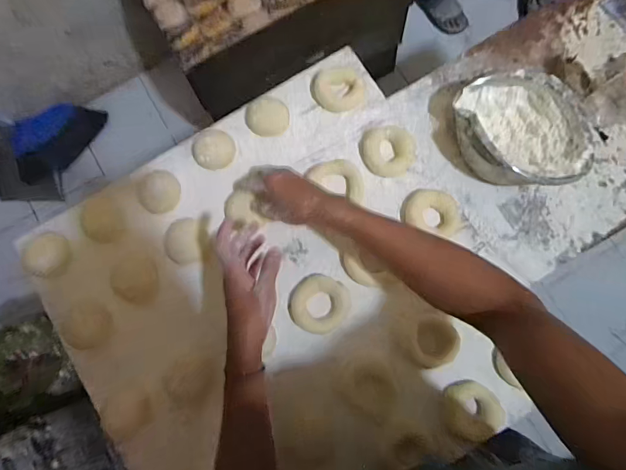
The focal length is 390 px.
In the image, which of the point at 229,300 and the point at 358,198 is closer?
the point at 229,300

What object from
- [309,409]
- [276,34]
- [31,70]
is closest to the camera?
[309,409]

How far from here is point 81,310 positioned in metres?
0.53

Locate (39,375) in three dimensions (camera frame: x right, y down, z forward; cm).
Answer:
(-65.0, 33.4, 93.8)

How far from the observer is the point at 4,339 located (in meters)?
0.96

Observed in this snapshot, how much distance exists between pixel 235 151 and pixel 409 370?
39.2 centimetres

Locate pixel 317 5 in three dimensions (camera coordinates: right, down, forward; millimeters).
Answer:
(12, -602, 1024)

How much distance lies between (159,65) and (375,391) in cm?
143.4

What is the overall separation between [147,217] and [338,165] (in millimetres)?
283

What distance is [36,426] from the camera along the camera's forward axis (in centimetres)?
79.8

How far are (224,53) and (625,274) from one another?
4.805 feet

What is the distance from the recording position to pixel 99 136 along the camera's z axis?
4.970ft

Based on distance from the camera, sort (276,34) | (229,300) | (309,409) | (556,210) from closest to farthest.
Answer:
(229,300) < (309,409) < (556,210) < (276,34)

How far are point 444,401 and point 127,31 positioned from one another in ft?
4.73

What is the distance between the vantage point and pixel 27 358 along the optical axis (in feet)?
3.12

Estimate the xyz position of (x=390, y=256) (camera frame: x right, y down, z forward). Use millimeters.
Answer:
(85, 24, 423)

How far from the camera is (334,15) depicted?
3.549 feet

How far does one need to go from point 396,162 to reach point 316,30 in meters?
0.69

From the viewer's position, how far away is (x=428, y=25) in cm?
136.8

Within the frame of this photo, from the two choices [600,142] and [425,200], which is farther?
[600,142]

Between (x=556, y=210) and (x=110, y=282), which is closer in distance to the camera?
(x=110, y=282)

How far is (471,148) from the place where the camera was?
1.983 feet

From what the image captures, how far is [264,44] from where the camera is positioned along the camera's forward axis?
1009mm
